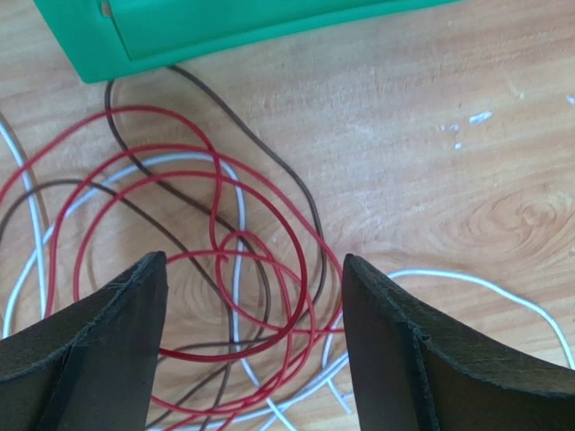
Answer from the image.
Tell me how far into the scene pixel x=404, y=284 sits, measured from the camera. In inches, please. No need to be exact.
8 in
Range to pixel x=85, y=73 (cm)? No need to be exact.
14 cm
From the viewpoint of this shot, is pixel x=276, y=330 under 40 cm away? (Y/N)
Y
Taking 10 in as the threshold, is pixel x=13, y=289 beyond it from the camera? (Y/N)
N
